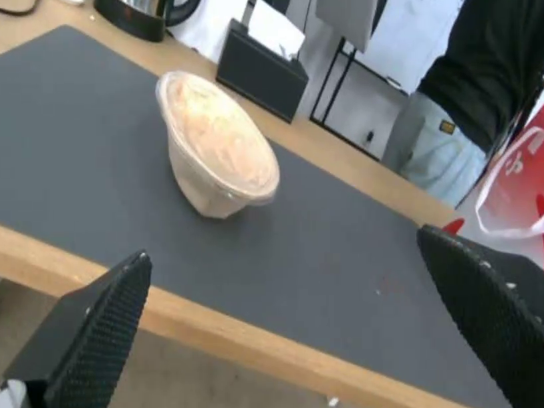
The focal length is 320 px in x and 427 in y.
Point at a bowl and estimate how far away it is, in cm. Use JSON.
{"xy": [219, 146], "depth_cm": 44.5}
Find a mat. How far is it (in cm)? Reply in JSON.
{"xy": [35, 128], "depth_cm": 34.2}
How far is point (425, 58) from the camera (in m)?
2.610
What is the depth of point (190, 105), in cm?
44.7
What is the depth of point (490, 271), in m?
0.084
